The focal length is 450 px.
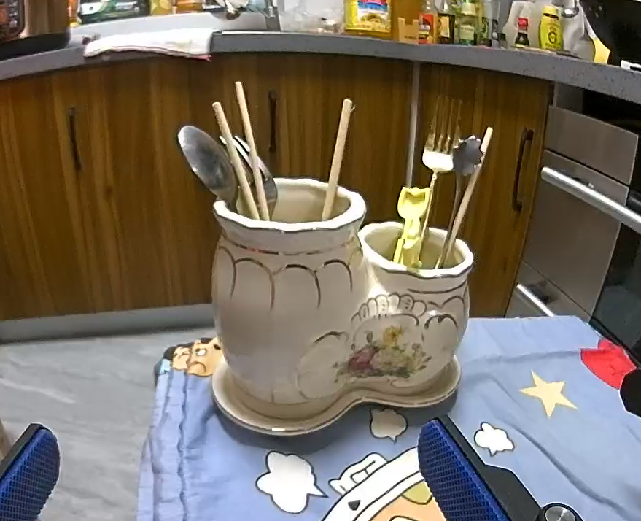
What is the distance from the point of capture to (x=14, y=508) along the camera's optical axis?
66 mm

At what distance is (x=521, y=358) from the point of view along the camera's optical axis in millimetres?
374

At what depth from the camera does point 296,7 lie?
4.407 feet

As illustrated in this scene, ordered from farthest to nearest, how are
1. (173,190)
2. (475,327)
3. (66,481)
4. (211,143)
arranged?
(173,190) > (66,481) > (475,327) > (211,143)

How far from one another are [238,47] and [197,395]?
832 millimetres

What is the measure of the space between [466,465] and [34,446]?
0.326ft

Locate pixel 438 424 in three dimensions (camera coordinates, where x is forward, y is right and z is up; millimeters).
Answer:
(106, 31, -40)

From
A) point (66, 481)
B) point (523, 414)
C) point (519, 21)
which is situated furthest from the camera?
point (519, 21)

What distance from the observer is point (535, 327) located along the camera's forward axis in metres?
0.42

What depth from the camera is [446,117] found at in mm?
975

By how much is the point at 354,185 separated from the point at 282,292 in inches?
37.87

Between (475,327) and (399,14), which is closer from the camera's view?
(475,327)

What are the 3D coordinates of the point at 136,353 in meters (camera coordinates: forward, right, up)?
(1.104, -0.487, -0.245)

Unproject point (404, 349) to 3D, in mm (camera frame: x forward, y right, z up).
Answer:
(273, 53, -54)

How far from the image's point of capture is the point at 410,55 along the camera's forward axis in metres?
1.02

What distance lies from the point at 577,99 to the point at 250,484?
0.78 metres

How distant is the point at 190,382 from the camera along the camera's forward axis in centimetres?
31.3

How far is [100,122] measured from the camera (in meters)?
0.90

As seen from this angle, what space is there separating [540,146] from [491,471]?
0.74 metres

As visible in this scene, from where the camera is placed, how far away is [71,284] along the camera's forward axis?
104.1cm

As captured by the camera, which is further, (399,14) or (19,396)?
(399,14)

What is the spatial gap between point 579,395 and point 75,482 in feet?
2.85
